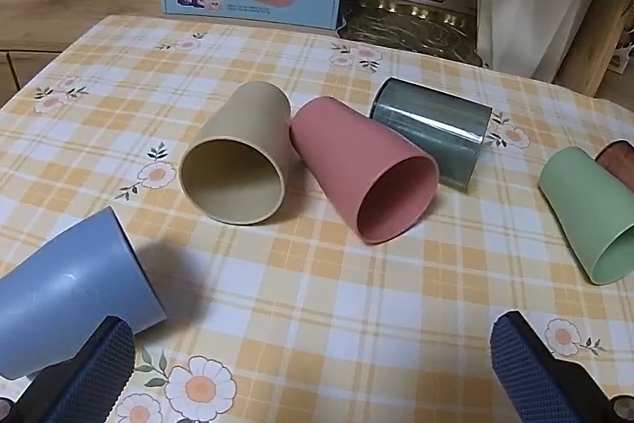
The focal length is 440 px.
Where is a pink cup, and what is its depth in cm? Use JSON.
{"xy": [398, 194], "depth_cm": 32.7}
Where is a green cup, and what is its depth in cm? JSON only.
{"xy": [609, 229], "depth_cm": 26.2}
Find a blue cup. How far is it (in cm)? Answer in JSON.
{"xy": [35, 317], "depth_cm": 18.8}
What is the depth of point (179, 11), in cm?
63.2
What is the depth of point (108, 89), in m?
0.423
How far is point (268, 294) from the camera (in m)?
0.275
